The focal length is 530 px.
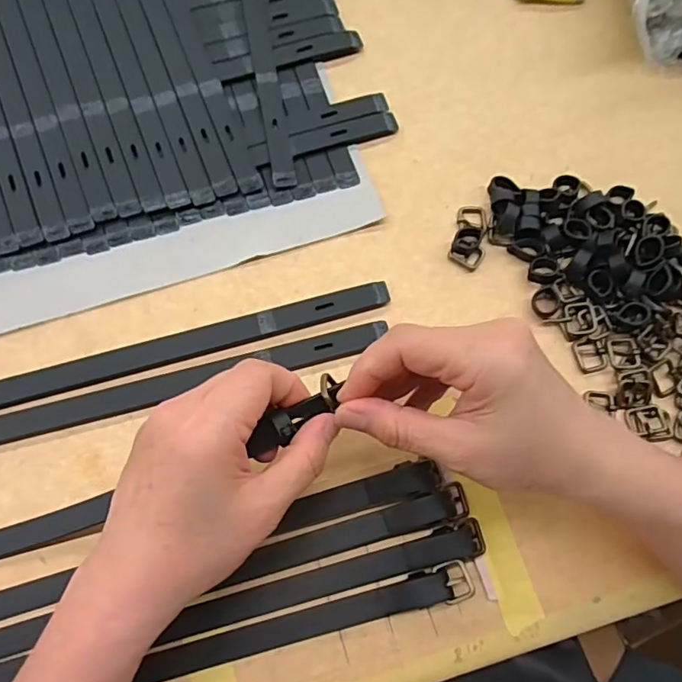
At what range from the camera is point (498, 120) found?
0.413 m

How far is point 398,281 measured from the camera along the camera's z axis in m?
0.365

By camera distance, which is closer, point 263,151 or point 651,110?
point 263,151

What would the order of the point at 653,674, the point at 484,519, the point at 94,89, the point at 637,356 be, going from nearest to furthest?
the point at 484,519
the point at 637,356
the point at 94,89
the point at 653,674

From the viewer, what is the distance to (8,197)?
356 mm

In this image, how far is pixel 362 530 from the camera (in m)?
0.302

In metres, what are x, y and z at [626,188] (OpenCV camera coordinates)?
(0.201, -0.105, 0.390)

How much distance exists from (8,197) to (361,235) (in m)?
0.231

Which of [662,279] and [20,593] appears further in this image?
[662,279]

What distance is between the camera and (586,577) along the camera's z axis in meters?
0.305

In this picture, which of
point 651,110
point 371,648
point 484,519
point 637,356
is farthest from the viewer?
point 651,110

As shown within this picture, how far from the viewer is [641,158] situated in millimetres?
415

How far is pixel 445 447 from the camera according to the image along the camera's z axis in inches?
9.76

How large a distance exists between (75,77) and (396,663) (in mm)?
435

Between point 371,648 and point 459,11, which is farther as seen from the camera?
point 459,11

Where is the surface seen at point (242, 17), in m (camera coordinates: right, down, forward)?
(-0.072, -0.236, 0.419)

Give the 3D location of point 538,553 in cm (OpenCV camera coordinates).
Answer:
(11.8, 12.7, 30.7)

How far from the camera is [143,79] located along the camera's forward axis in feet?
1.294

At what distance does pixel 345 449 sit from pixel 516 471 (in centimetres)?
11.3

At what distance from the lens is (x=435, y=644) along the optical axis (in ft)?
0.935

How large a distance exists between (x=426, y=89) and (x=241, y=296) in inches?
8.39

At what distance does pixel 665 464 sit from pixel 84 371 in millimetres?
331

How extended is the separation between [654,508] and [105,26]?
0.470 m
